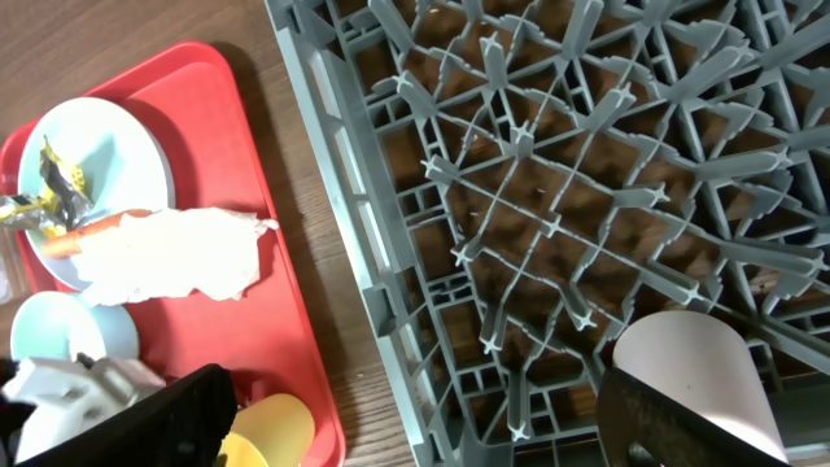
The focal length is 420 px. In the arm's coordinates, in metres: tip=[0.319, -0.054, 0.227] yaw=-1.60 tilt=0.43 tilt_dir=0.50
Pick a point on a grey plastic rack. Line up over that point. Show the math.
Grey plastic rack: pixel (545, 195)
Going straight down, the gripper lands at: (481, 262)
Error right in the picture: about 0.046 m
Error up in the picture: about 0.050 m
Picture right, in the arm's axes = (cos(yaw), sin(yaw)) = (cos(-1.60), sin(-1.60)) = (-0.029, -1.000)
Picture up, in the arm's axes = (-sin(yaw), cos(yaw)) = (1.000, -0.029)
Move = error right * picture right + error up * picture up = 0.046 * (-0.029, -1.000) + 0.050 * (1.000, -0.029) = (0.049, -0.047) m
Goal = tip + move = (0.319, -0.054) + (0.049, -0.047) = (0.368, -0.101) m
Length of the move = sqrt(0.049^2 + (-0.047)^2) = 0.068 m
Lined up before the move (within 0.02 m)? 0.068 >= 0.02, so no
